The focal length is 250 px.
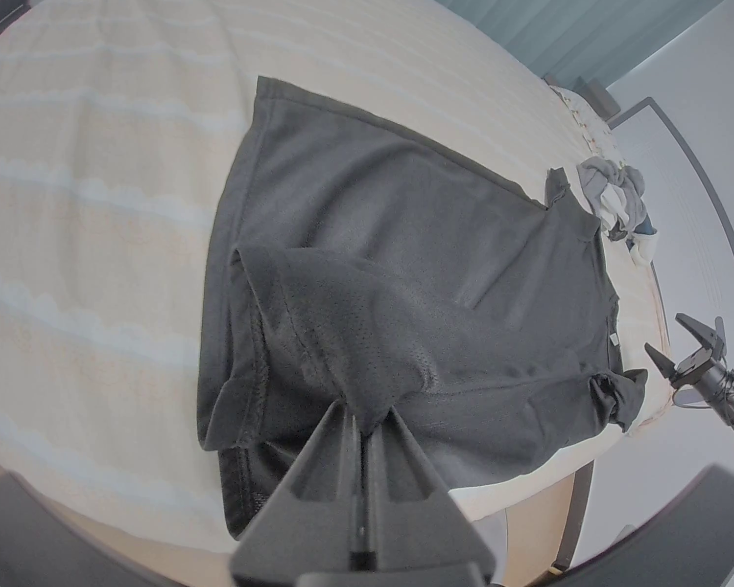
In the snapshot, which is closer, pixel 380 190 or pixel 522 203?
pixel 380 190

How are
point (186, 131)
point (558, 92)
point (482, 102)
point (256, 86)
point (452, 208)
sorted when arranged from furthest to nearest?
point (558, 92) > point (482, 102) > point (452, 208) > point (256, 86) > point (186, 131)

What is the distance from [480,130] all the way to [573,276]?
249 millimetres

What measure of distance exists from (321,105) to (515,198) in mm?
247

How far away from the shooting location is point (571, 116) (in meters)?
0.828

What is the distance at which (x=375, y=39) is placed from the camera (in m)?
0.267

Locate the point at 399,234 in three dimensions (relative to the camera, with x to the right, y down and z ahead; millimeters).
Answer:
(24, -43, 183)

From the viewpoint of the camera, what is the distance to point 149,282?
0.110 meters

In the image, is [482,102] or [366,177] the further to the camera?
[482,102]

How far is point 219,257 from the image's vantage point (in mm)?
127

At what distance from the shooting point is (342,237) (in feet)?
0.524

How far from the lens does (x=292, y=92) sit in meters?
0.166

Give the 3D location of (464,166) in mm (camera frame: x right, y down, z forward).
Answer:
(106, -136, 244)

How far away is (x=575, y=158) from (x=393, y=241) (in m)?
0.772

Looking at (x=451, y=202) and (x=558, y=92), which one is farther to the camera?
(x=558, y=92)

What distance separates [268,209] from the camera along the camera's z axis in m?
0.140

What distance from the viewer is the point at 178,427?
102mm

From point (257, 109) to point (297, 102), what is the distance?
0.111ft

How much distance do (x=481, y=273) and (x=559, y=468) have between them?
0.901 ft

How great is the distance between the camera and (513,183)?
284 mm

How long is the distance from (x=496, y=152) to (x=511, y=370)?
0.291 metres

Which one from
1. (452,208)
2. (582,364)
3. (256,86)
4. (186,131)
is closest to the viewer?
(186,131)

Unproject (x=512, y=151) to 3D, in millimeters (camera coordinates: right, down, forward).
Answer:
(232, -219, 332)
